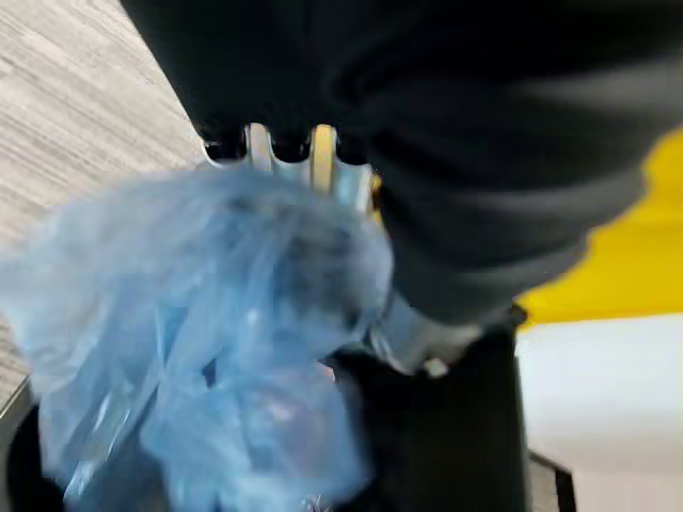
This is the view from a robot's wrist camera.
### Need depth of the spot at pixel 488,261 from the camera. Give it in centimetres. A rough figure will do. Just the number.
8

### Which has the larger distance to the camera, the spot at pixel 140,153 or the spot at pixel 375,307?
spot at pixel 140,153

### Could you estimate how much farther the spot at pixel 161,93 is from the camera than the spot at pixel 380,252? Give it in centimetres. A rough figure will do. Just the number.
47

